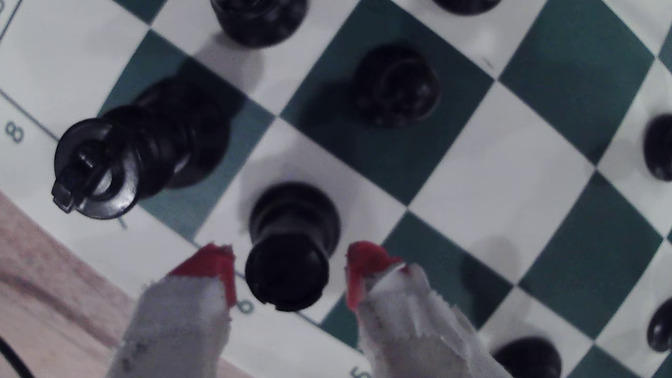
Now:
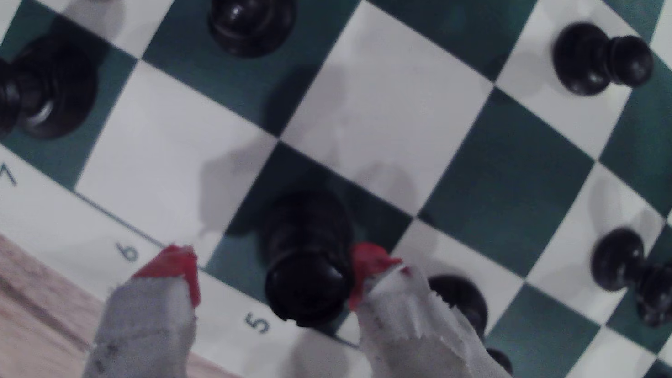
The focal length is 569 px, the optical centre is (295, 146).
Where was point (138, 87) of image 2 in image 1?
[273, 144]
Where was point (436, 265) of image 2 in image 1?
[525, 328]
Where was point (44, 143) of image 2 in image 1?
[166, 192]
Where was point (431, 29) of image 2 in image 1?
[551, 114]
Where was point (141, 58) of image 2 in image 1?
[279, 116]
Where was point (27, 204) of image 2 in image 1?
[133, 248]
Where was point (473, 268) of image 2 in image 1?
[555, 331]
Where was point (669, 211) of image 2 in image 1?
out of view
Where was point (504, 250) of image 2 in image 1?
[582, 315]
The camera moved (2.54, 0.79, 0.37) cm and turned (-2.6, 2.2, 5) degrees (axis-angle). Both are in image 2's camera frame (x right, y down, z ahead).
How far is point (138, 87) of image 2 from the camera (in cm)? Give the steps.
Same point in image 1: (273, 144)
Lens distortion: too large to triangulate
Depth ~ 12.5 cm
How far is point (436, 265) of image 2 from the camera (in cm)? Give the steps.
Same point in image 1: (525, 328)
Lens distortion: too large to triangulate
Depth ~ 13.4 cm
